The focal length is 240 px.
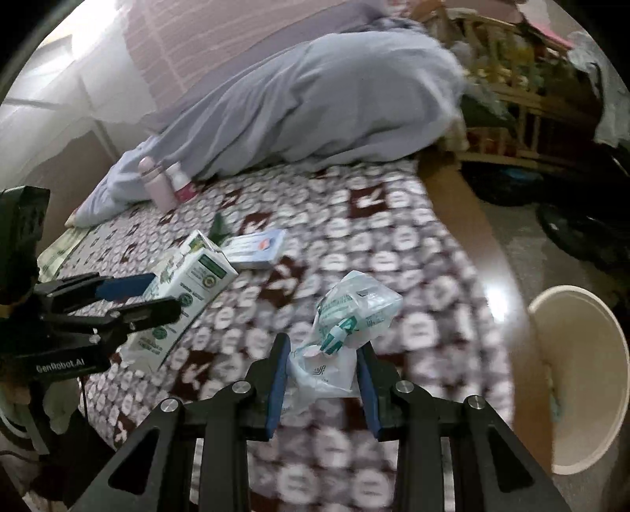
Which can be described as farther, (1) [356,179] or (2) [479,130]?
(2) [479,130]

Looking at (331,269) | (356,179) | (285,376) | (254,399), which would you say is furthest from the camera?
(356,179)

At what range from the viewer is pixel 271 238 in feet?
0.897

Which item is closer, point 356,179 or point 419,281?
point 419,281

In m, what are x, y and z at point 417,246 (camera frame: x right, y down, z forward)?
(0.096, -0.031, 0.218)

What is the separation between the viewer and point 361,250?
9.38 inches

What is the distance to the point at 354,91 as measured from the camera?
0.793 feet

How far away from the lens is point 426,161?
1.054 ft

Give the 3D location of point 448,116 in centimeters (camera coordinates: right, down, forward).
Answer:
(17.7, -21.9, 23.8)

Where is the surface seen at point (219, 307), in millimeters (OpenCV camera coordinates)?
(-112, 32, 262)

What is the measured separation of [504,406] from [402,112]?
334 millimetres

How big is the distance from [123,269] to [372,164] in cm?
55.7

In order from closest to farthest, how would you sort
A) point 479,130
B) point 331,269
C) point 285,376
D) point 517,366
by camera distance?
point 285,376, point 517,366, point 331,269, point 479,130

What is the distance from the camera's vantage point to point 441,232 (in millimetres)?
214

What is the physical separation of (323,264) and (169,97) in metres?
0.625

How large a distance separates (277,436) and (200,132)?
0.547 metres

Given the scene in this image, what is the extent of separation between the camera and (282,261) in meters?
0.255

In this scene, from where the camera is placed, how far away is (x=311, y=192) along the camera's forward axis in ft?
1.103

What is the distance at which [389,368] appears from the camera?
8.6 cm

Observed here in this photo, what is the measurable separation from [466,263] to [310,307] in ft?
0.458

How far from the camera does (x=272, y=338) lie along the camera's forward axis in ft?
0.651

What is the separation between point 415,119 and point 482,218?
15.6cm

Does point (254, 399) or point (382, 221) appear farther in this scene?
point (382, 221)
